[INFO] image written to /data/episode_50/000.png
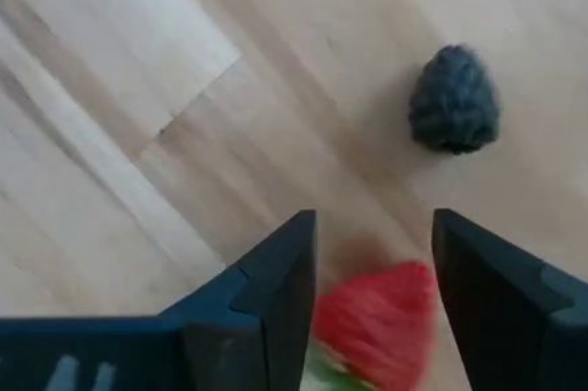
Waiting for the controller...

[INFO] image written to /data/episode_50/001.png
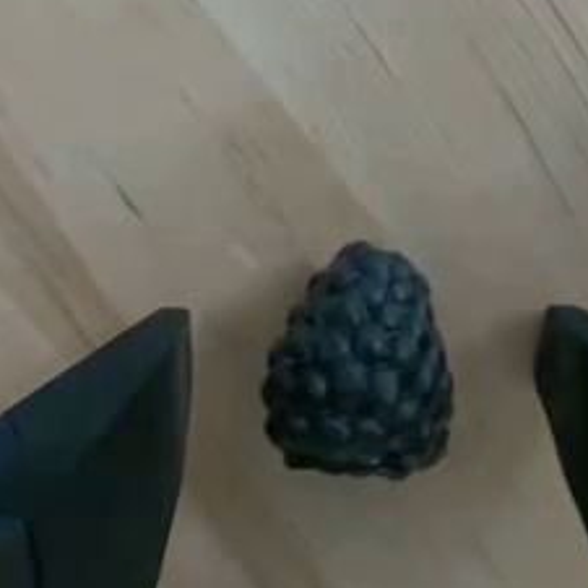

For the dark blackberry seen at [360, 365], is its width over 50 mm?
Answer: No.
